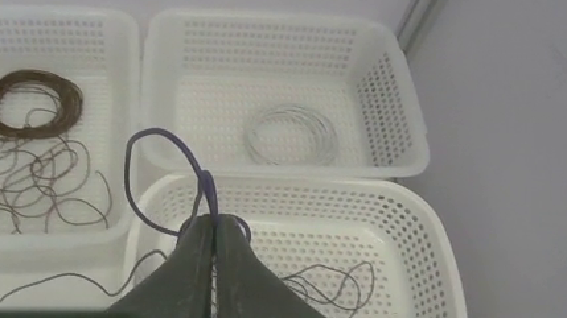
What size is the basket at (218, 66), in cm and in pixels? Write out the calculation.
True span ~ 35.8 cm
Opposite edges: (144, 89), (417, 99)
Apparent span = sqrt((417 - 144)**2 + (99 - 89)**2) = 273 px
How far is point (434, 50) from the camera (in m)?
0.70
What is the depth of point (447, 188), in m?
0.66
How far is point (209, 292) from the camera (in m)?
0.09
